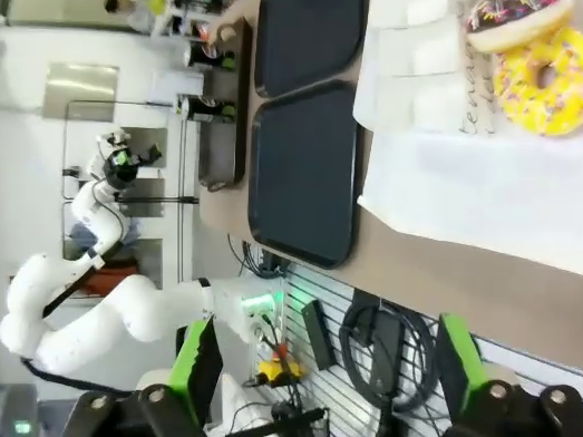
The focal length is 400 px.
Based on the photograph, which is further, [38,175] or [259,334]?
[38,175]

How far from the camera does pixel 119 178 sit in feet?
3.152

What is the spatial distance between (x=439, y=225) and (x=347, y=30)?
32.7 centimetres

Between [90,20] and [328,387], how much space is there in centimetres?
415.7

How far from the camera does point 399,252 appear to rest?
17.73 inches

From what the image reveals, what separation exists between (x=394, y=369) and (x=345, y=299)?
0.192m

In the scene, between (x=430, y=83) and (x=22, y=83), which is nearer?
(x=430, y=83)

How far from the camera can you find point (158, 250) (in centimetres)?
418.7

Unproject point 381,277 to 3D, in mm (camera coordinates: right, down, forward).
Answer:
(109, 71, 477)

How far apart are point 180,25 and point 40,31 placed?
158.9 cm

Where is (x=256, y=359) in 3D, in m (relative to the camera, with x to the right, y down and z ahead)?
(-0.103, 0.407, 1.117)

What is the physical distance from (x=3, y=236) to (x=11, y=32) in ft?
6.846

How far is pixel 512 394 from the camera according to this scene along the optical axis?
85mm

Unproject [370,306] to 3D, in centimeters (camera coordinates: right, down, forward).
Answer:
(14.0, 15.7, 70.1)

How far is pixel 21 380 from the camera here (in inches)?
141.09

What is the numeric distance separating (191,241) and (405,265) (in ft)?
13.361

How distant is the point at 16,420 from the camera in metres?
3.071

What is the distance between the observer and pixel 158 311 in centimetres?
89.0

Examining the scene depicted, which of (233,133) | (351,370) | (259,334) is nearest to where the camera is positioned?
(351,370)

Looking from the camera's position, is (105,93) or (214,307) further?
(105,93)

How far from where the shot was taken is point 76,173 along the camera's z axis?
3.688 metres

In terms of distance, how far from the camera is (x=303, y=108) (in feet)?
2.065

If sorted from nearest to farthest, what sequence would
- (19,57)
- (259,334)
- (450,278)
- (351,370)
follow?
(450,278) < (351,370) < (259,334) < (19,57)
